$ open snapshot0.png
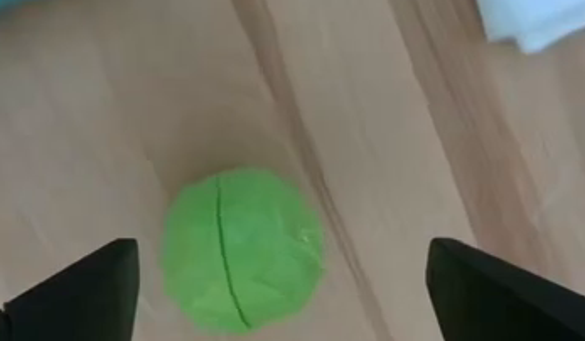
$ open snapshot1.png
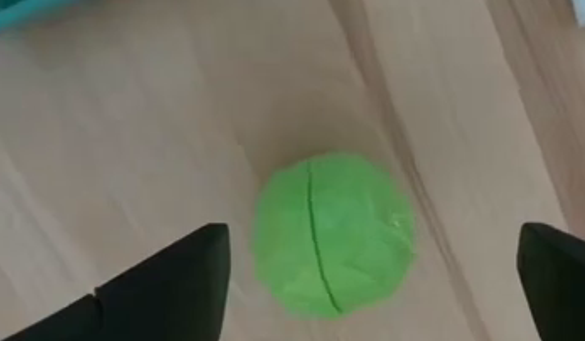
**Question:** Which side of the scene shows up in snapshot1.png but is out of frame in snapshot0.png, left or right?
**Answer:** Left.

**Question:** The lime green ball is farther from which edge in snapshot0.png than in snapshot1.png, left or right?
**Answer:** Right.

